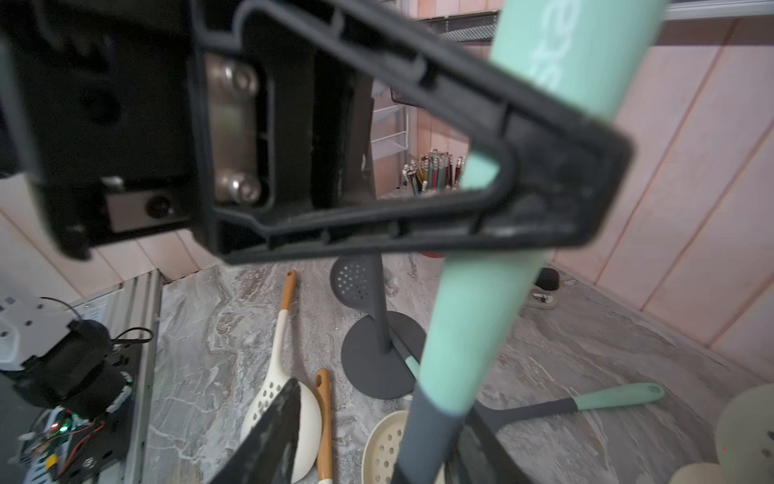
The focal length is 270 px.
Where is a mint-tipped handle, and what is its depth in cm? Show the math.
Pixel: (635, 394)
Edge pixels: (574, 400), (664, 391)
Size in pixels = sqrt((664 - 574)^2 + (400 - 391)^2) = 90 px
True size ≈ 11.3 cm
Distance from the camera = focal length * true size / size in pixels = 270 * 11.3 / 90 = 33.9 cm
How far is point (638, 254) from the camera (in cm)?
43.8
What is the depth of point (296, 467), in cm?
30.9
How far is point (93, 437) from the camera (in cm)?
36.5
